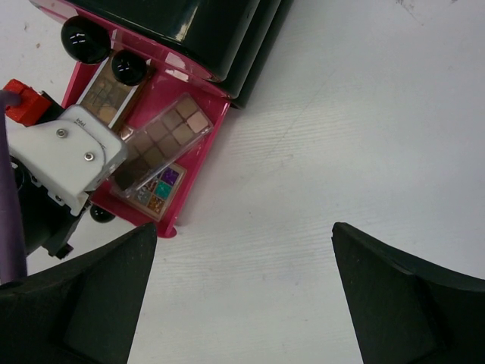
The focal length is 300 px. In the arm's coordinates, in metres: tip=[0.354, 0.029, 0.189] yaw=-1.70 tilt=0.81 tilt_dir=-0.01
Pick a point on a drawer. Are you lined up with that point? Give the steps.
Drawer: at (193, 163)
Spot straight below the gripper: (265, 198)
Error right in the image ≈ -0.080 m
Error up in the image ≈ 0.040 m
Image right, in the arm's axes = (cos(yaw), sin(yaw)) = (cos(-1.70), sin(-1.70)) = (-0.129, -0.992)
Image up, in the arm's axes = (-sin(yaw), cos(yaw)) = (0.992, -0.129)
Move = error right · image right + error up · image up = -0.080 · (-0.129, -0.992) + 0.040 · (0.992, -0.129) = (0.050, 0.074) m
New position = tip + move = (0.354, 0.029) + (0.050, 0.074) = (0.404, 0.103) m
Distance to move = √(0.050² + 0.074²) = 0.089 m
Lined up (within 0.02 m)? 0.089 ≥ 0.02, so no
